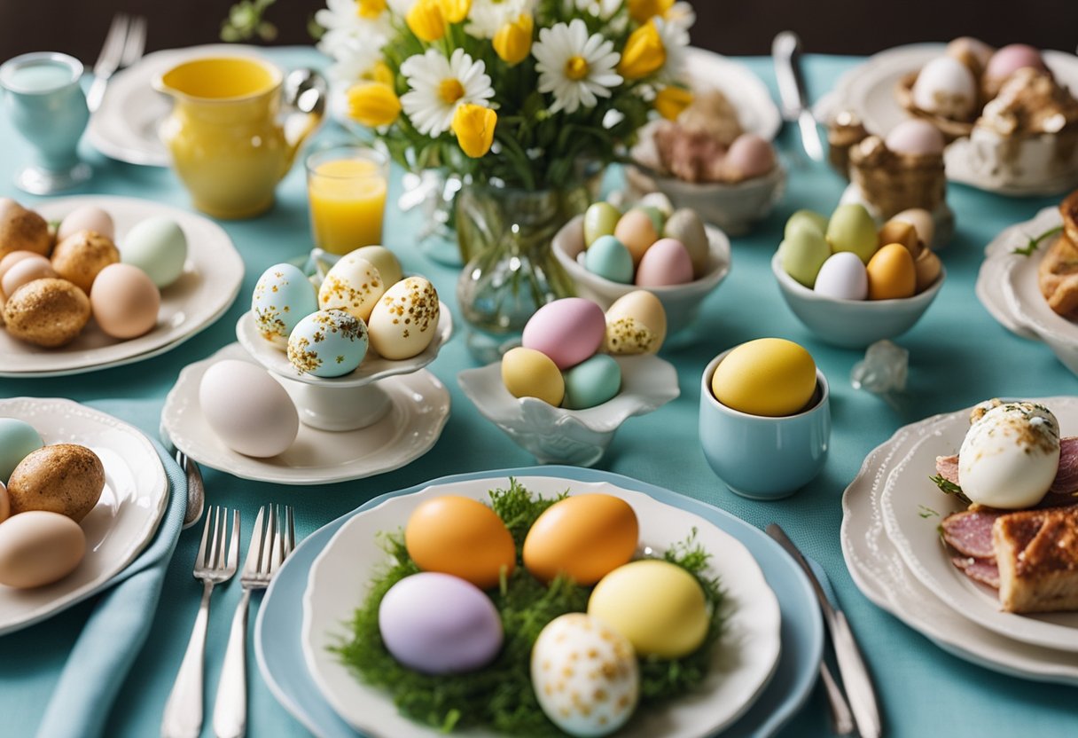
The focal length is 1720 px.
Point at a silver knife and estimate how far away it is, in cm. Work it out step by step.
Location: (796, 92)
Edges: (779, 34), (815, 160)
Span in pixels = sqrt((815 - 779)^2 + (160 - 34)^2) = 131 px
Actual span ≈ 11.5 cm
Depth = focal length * actual span / span in pixels = 1720 * 11.5 / 131 = 151.0 cm
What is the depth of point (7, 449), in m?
1.008
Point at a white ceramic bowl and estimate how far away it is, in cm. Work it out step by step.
Location: (565, 423)
Edges: (485, 417), (679, 393)
Span in pixels = sqrt((679 - 485)^2 + (417 - 393)^2) = 195 px
Actual span ≈ 11.9 cm
Depth = focal length * actual span / span in pixels = 1720 * 11.9 / 195 = 105.0 cm
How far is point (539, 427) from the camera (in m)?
1.041
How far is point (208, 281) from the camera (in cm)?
122.9
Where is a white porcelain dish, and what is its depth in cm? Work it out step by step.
Location: (312, 443)
Edges: (165, 432), (441, 432)
Span in pixels = 441 - 165 = 276 px
Actual span ≈ 17.1 cm
Depth = focal length * actual span / span in pixels = 1720 * 17.1 / 276 = 106.6 cm
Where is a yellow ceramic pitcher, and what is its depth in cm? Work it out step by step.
Location: (230, 132)
Edges: (211, 58), (253, 215)
Span in pixels = sqrt((253 - 211)^2 + (215 - 58)^2) = 163 px
Actual span ≈ 12.5 cm
Depth = focal length * actual span / span in pixels = 1720 * 12.5 / 163 = 131.9 cm
